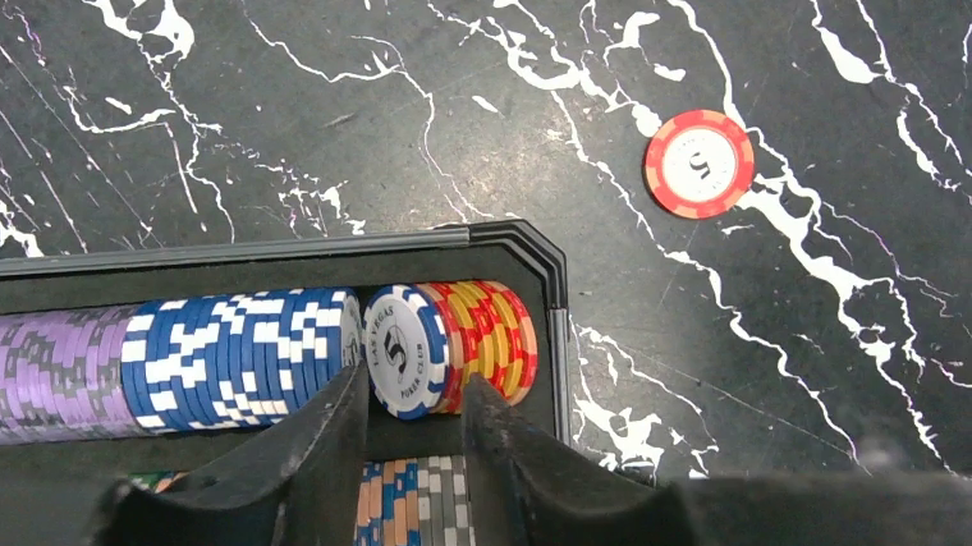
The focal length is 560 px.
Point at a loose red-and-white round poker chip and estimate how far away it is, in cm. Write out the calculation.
Pixel: (697, 164)
Endpoints: (659, 204), (737, 126)
Size in pixels = √((737 − 659)² + (204 − 126)²) = 110 px
Real size ≈ 4.0 cm
Distance = focal length × real size / size in pixels = 560 × 4.0 / 110 = 20.4 cm
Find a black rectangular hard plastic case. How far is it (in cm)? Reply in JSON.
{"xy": [209, 251], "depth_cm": 16.1}
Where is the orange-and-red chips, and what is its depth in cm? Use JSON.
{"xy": [494, 336], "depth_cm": 15.2}
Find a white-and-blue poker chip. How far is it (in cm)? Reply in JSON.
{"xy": [402, 352], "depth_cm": 15.8}
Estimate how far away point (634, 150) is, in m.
0.20
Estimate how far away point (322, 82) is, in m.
0.21
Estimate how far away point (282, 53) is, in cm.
20.7
